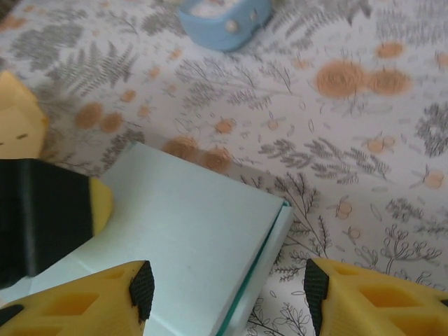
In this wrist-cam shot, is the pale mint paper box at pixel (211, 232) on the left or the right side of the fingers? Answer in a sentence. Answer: Relative to the end effector, the pale mint paper box at pixel (211, 232) falls on the left.
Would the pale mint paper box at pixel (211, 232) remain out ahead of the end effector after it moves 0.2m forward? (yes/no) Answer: no
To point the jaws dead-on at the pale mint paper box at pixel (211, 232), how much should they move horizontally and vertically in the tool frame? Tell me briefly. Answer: Move the gripper 0.010m to the left and 0.042m down.
